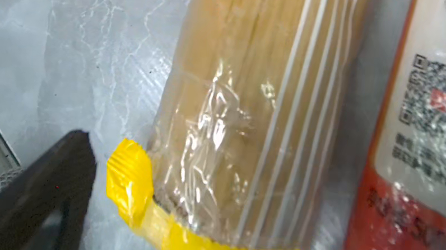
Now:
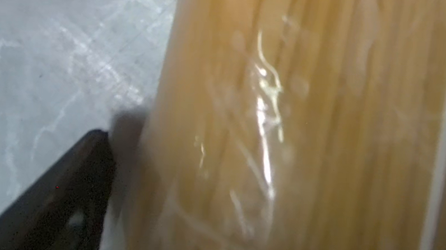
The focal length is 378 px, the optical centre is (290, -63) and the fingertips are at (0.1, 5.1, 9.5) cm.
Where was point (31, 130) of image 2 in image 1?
[124, 54]
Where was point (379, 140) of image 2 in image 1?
[271, 36]
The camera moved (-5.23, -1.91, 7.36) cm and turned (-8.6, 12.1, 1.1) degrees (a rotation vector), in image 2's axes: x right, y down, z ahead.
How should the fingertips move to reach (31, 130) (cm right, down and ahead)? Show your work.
Same point in image 1: (124, 54)
Lens distortion: small
Corrected for the turn = (124, 54) rotated by (8.6, -12.1, -1.1) degrees = (28, 9)
Shift in y = 9 - 130 = -121 px
Pixels from centre = 9 - (-63) = 72 px
Depth = (focal length · move down - pixels from centre · move ahead) / shift = (378 · (-1.91) - 72 · 7.36) / (-121) = (-721.98 - 529.92) / (-121) = -1251.9 / (-121) = 10.3 cm
Right of the camera ≈ -7.1 cm
Down from the camera ≈ 4.9 cm
From the fingertips = (right, down, depth) - fingertips = (-7.1, 4.9, 10.3) - (0.1, 5.1, 9.5) = (-7.2, -0.2, 0.8) cm
Between the fingers? no
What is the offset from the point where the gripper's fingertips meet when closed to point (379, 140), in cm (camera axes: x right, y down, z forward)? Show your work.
Same point in image 1: (271, 36)
Lens distortion: small
Corrected for the turn = (271, 36) rotated by (8.6, -12.1, -1.1) degrees = (192, -20)
Shift in x = 192 - 379 = -187 px
Pixels from centre = 192 - 290 = -98 px
Depth = (focal length · move right - pixels from centre · move ahead) / shift = (378 · (-5.23) - (-98) · 7.36) / (-187) = (-1976.94 - (-721.28)) / (-187) = -1255.66 / (-187) = 6.7 cm
Right of the camera ≈ 1.6 cm
Down from the camera ≈ 3.4 cm
From the fingertips = (right, down, depth) - fingertips = (1.6, 3.4, 6.7) - (0.1, 5.1, 9.5) = (1.5, -1.7, -2.8) cm
Between the fingers? no
